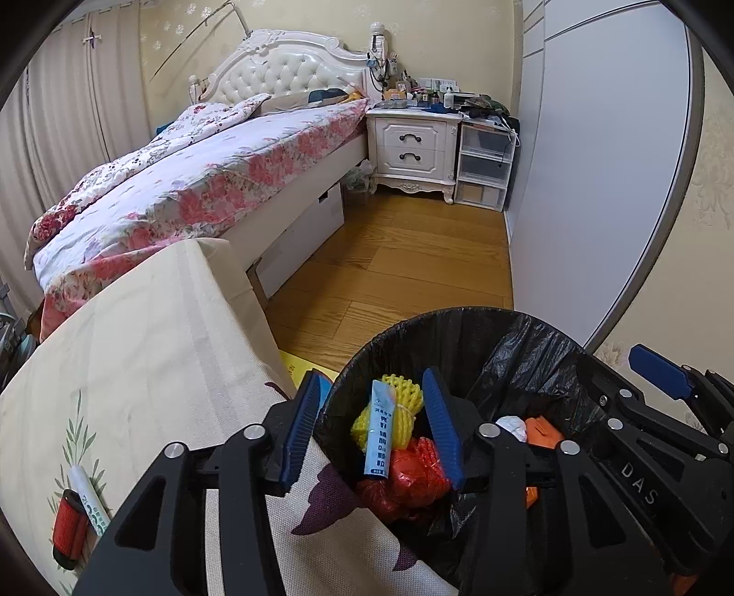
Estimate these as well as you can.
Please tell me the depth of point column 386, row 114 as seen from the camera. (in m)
It's roughly 1.295 meters from the lens.
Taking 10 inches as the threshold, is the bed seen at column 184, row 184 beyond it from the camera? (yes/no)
yes
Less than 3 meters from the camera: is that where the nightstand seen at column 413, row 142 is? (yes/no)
yes
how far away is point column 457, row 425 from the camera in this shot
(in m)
It's roughly 0.079 meters from the lens.
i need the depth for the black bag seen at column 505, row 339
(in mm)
Roughly 260 millimeters from the viewpoint.
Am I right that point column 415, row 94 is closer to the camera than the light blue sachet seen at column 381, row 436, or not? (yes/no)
no
